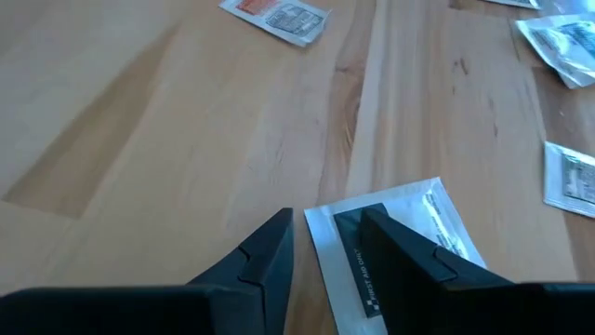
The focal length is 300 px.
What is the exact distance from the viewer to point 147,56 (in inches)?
4.69

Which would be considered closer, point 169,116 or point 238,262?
point 238,262

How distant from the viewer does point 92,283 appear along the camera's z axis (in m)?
0.08

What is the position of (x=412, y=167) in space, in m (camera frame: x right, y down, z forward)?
(0.039, 0.000, 0.109)

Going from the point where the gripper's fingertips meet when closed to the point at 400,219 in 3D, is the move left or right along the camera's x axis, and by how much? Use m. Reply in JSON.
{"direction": "right", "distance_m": 0.021}

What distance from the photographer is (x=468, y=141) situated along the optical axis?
115mm

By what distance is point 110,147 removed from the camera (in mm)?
102

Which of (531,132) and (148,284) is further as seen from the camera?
(531,132)

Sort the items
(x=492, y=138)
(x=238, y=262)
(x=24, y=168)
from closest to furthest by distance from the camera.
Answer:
(x=238, y=262)
(x=24, y=168)
(x=492, y=138)

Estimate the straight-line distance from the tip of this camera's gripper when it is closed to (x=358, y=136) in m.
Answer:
0.03

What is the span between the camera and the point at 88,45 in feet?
0.39

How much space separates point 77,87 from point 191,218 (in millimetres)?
68

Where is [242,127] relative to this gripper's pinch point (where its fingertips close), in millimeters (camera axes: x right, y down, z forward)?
(-33, -33, 0)

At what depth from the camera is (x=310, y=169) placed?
105 mm

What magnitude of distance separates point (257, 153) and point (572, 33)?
166mm

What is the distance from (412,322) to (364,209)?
39 mm

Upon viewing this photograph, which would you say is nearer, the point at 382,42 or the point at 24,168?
the point at 24,168

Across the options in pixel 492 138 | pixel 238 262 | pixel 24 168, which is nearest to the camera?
pixel 238 262

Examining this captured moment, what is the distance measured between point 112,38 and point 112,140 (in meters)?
0.05

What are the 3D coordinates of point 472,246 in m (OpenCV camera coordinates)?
(0.055, 0.025, 0.098)

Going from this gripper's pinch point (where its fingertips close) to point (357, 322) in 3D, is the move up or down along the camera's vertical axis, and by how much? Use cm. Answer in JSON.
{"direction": "down", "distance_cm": 2.6}

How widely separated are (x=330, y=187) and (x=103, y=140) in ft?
0.26

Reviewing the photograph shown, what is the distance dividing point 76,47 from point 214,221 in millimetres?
92

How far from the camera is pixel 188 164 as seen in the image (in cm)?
10.2

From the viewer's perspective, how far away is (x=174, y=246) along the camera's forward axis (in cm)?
9.0

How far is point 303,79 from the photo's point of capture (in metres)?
0.12

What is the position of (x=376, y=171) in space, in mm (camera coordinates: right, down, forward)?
(26, 1, 107)
